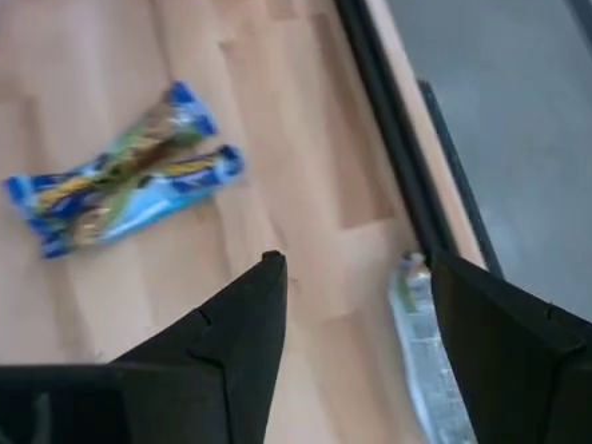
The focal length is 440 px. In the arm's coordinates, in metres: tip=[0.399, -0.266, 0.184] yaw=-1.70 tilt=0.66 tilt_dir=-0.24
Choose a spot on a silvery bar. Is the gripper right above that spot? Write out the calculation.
Silvery bar: pixel (417, 330)
Going straight down, the gripper lands at: (316, 314)
Gap right in the image ~ 0.063 m
Gap up in the image ~ -0.011 m
Image right, in the arm's axes = (cos(yaw), sin(yaw)) = (cos(-1.70), sin(-1.70)) = (-0.129, -0.992)
Image up, in the arm's axes = (-sin(yaw), cos(yaw)) = (0.992, -0.129)
Move = gap right * image right + gap up * image up = 0.063 * (-0.129, -0.992) + (-0.011) * (0.992, -0.129) = (-0.019, -0.061) m
Target = tip + move = (0.399, -0.266) + (-0.019, -0.061) = (0.380, -0.327) m
Distance to move = sqrt((-0.019)**2 + (-0.061)**2) = 0.064 m
Lined up (within 0.02 m)? 0.064 >= 0.02, so no
